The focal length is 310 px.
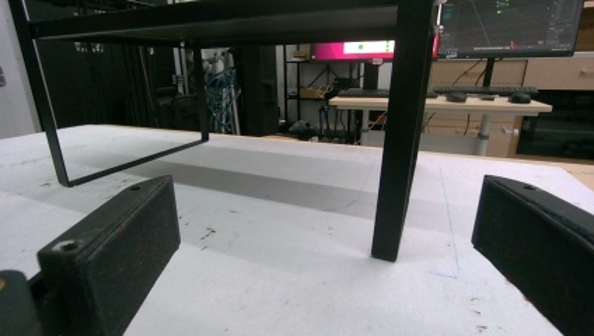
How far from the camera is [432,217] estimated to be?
0.226 meters

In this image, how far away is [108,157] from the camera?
39.0 centimetres

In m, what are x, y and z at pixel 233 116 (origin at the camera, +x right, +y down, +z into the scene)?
(-0.514, -0.412, 2.475)

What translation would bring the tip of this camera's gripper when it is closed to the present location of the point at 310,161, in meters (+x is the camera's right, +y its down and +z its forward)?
(0.007, -0.013, 0.246)

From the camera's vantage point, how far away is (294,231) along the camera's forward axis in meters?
0.210

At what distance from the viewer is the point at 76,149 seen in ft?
1.416

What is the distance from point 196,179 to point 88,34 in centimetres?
15.0

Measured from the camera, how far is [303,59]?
320.6 centimetres

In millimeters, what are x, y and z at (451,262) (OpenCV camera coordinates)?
(90, 55, 175)

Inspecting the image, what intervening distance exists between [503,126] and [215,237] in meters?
2.211

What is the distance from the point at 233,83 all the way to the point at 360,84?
1345 mm

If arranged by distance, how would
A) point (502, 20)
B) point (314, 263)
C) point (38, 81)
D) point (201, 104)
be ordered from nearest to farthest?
point (314, 263) → point (38, 81) → point (201, 104) → point (502, 20)

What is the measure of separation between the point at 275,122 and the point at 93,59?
140.5 cm

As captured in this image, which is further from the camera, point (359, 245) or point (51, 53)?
point (51, 53)

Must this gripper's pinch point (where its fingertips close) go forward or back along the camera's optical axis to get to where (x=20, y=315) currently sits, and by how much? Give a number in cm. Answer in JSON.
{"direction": "back", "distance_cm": 7.1}

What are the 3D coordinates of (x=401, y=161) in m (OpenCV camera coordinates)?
(0.054, -0.003, 0.157)

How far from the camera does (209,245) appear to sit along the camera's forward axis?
7.67 inches

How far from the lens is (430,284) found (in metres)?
0.158

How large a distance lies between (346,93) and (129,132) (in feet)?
3.608

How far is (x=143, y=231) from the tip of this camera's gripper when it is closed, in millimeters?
65

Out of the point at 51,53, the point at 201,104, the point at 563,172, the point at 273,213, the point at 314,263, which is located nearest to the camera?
the point at 314,263

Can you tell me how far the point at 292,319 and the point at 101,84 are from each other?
7.002ft

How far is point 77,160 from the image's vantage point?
0.379 metres

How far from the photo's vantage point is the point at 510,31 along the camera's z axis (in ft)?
4.206

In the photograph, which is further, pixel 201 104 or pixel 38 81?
pixel 201 104

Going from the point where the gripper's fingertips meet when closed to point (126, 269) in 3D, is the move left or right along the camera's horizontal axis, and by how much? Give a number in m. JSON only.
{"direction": "left", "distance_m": 0.040}

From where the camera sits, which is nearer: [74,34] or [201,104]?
[74,34]
